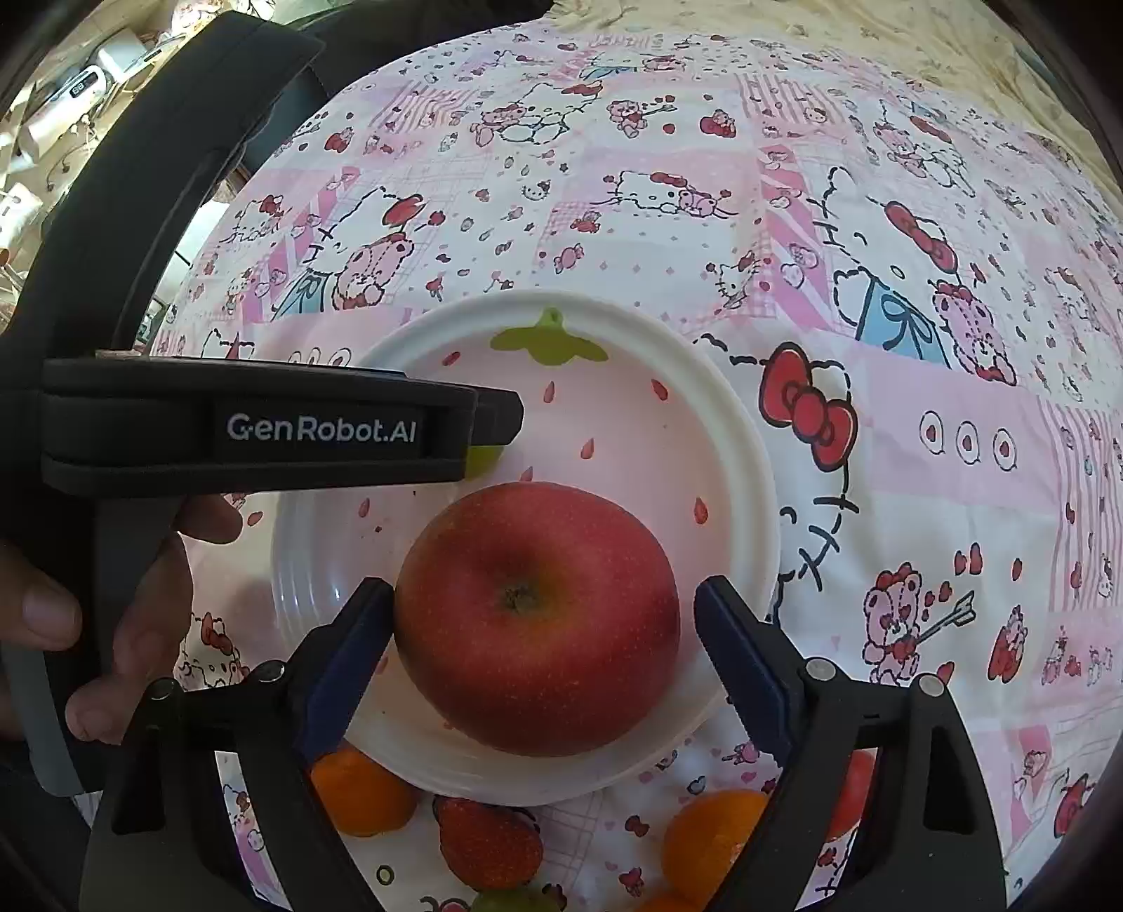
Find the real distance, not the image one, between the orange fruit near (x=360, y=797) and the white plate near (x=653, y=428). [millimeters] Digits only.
176
